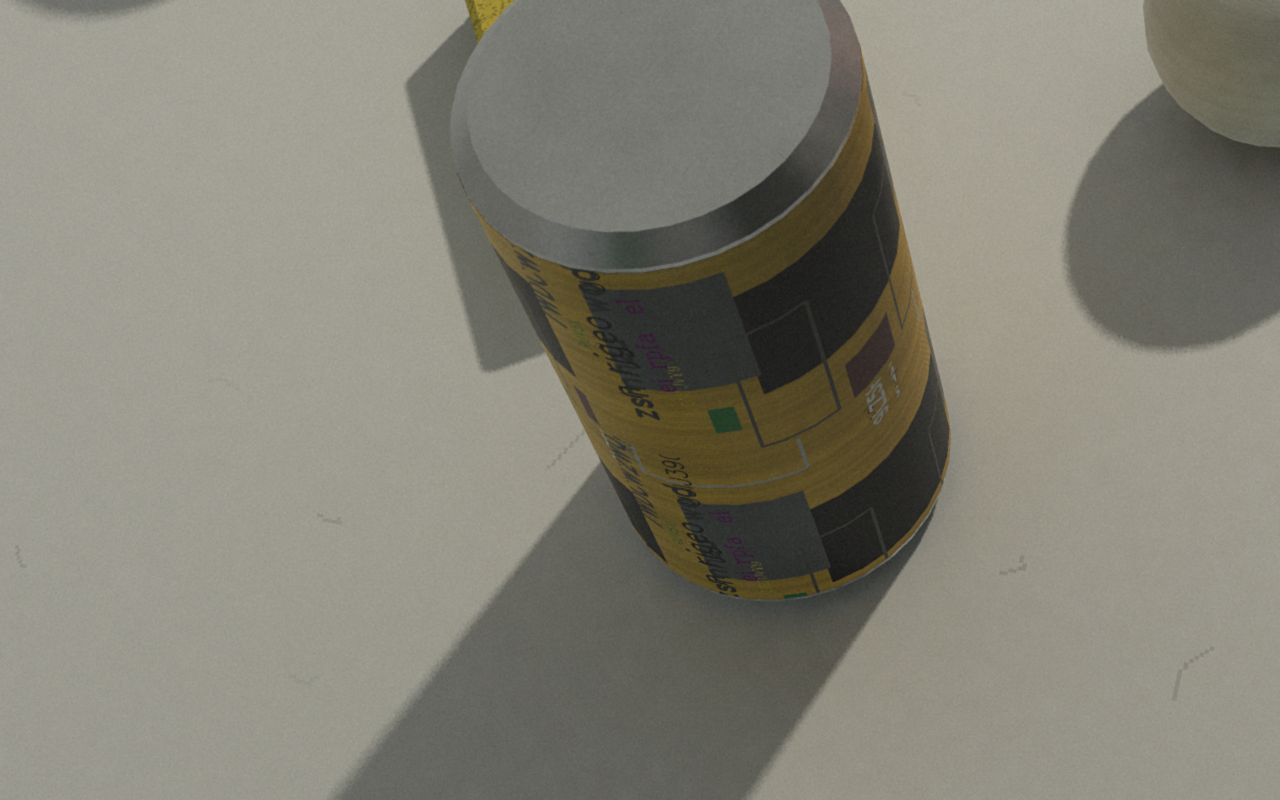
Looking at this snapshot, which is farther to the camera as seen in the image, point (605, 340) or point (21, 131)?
point (21, 131)

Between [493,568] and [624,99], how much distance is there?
135mm

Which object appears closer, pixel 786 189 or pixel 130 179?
pixel 786 189

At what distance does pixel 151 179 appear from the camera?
54.2 cm

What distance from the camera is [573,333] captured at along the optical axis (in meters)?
0.375

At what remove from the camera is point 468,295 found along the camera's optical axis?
50.4cm

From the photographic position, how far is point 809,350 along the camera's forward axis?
0.378m

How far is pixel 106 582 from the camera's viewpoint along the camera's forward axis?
48.7cm

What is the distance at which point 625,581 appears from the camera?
0.459m

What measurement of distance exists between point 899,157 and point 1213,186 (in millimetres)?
65

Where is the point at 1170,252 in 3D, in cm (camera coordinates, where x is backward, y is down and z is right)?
(-46.8, -2.9, 10.6)

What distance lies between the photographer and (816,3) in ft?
1.190

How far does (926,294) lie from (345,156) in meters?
0.141

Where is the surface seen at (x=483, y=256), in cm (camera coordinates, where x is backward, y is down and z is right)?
(-50.8, -3.1, -3.4)

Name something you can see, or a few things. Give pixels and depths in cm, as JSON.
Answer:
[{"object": "can", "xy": [715, 276], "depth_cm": 35.3}]

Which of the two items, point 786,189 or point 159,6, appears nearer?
point 786,189

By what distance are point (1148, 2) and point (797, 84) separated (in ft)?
0.429

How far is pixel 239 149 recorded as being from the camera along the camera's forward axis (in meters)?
0.541
